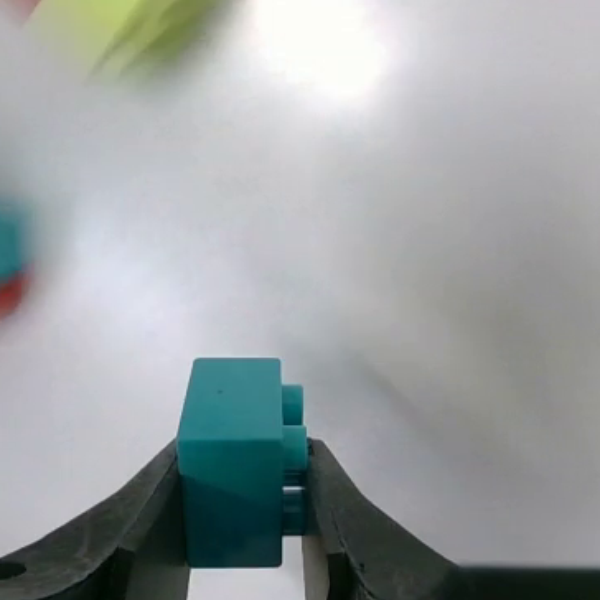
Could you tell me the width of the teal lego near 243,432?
24 millimeters
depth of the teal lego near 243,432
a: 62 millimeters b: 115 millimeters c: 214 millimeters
b
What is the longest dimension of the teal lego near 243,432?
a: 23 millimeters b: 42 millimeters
b
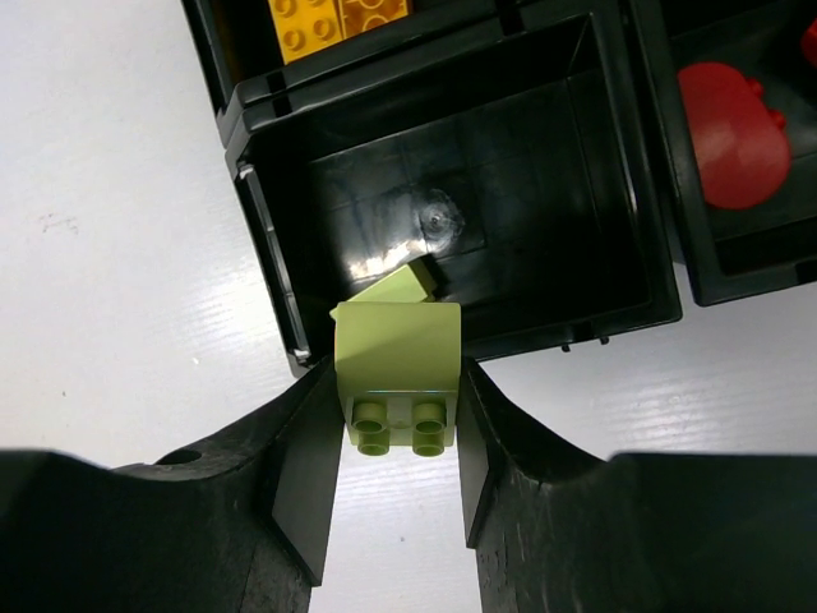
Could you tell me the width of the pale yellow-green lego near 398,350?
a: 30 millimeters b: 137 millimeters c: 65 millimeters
a
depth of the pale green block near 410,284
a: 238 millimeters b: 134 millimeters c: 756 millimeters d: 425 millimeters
a
